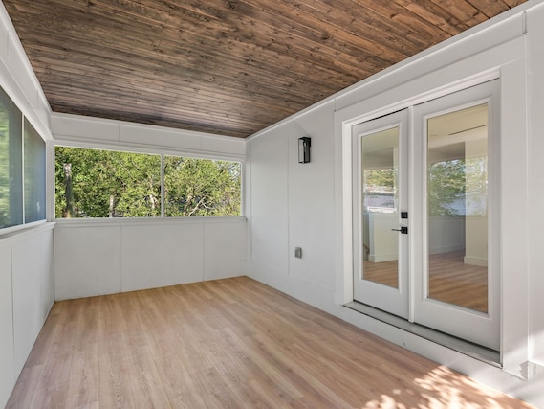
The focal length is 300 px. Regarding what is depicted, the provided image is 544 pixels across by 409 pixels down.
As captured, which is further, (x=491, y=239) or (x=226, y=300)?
(x=226, y=300)

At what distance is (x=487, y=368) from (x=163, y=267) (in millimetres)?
4460

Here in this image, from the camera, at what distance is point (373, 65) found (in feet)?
9.27

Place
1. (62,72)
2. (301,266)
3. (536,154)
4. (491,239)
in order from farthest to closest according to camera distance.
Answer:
(301,266)
(62,72)
(491,239)
(536,154)

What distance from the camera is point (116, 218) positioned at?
4.71 meters

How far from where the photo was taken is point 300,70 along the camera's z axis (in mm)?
2927

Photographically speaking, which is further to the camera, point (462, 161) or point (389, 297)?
point (389, 297)

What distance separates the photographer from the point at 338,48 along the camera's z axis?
251cm

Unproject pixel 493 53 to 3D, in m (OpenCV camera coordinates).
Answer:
(1.62, -1.10, 2.09)

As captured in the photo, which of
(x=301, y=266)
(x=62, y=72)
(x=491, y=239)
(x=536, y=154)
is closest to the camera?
(x=536, y=154)

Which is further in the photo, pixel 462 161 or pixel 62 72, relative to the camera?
pixel 62 72

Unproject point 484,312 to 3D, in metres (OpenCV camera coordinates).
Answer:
(1.67, 0.85, 2.26)

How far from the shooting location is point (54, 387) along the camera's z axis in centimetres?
225

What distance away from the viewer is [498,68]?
2.08 meters

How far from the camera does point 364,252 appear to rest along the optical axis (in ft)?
11.1

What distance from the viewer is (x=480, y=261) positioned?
91.9 inches

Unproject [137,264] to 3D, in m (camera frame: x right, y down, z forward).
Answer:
(-2.13, 0.96, 4.82)

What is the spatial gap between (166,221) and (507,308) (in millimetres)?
4601

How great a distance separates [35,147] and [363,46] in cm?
362

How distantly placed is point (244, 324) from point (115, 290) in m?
2.46

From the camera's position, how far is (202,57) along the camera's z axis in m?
2.70

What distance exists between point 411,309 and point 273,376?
145 centimetres

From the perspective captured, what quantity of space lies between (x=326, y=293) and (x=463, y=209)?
1894 mm
